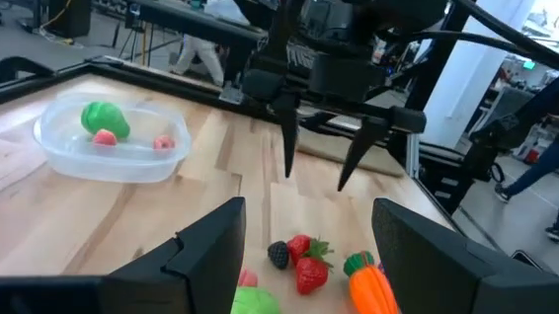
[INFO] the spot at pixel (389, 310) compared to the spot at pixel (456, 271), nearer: The spot at pixel (456, 271).
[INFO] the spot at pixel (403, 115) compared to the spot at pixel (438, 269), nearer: The spot at pixel (438, 269).
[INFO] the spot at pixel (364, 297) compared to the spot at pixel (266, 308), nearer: The spot at pixel (266, 308).
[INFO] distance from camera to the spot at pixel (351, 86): 283 mm.
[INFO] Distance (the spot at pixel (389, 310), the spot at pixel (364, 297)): 22 mm.
